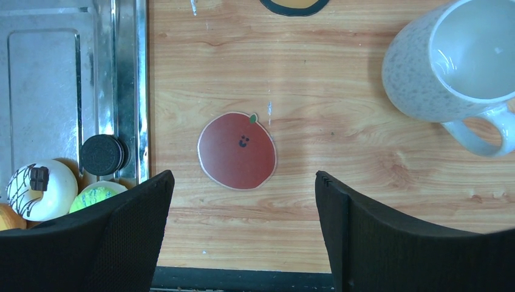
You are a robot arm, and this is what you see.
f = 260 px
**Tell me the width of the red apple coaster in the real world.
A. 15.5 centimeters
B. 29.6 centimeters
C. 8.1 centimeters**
C

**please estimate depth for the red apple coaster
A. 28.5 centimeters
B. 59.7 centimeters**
A

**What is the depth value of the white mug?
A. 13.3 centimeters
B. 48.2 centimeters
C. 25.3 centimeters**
C

